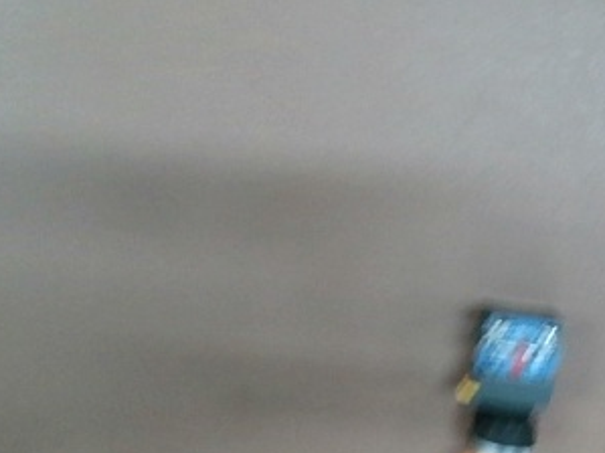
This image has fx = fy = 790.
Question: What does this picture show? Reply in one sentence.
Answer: It shows a blurred, mostly empty grey-brown surface with soft shadows, and a dark object with a blue, white and red patterned part and a small yellow piece near the bottom right.

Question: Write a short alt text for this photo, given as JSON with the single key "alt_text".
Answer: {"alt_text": "Blurry view of a plain grey-brown surface with a blue and black object at the lower right"}

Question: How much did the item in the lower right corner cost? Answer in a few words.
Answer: Can't tell from the photo.

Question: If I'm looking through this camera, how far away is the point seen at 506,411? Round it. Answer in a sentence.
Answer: Seen from the camera, the point seen at 506,411 lies at a depth of 13 inches.

